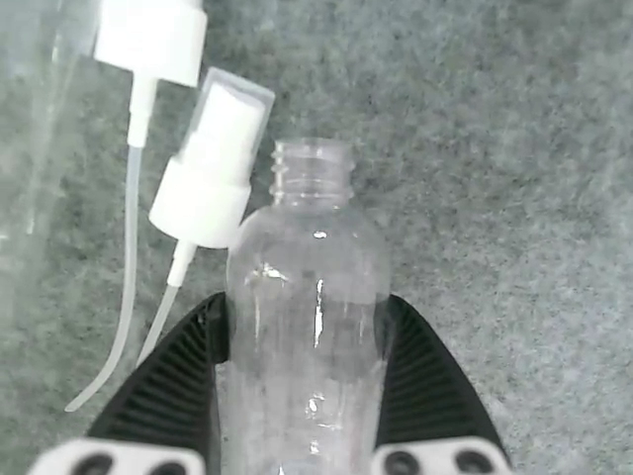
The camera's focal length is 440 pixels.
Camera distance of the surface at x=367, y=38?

124 mm

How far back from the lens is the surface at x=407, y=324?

117 mm

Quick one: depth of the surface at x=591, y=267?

152 mm

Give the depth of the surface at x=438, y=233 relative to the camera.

143 mm

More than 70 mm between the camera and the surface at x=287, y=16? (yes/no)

yes

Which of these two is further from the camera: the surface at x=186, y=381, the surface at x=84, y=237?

the surface at x=84, y=237

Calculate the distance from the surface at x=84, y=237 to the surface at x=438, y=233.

109 mm

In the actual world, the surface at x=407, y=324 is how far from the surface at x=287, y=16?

88 mm

